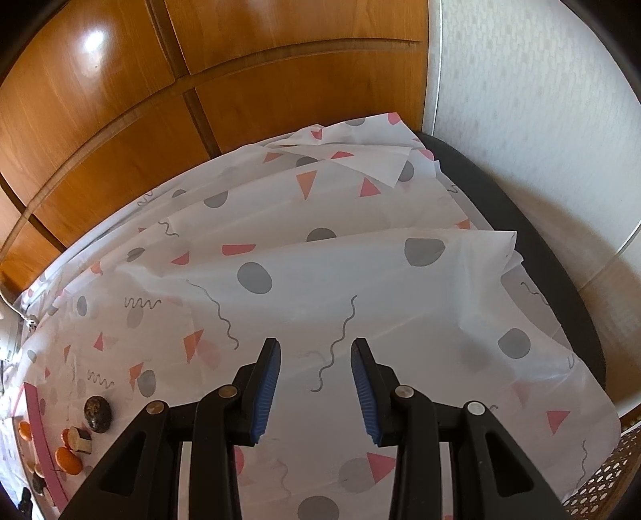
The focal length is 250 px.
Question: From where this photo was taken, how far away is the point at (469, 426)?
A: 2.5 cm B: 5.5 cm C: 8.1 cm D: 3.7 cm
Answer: B: 5.5 cm

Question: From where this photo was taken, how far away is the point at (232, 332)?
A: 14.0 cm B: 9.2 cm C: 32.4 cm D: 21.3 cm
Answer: D: 21.3 cm

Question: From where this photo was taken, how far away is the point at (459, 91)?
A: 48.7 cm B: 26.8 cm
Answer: B: 26.8 cm

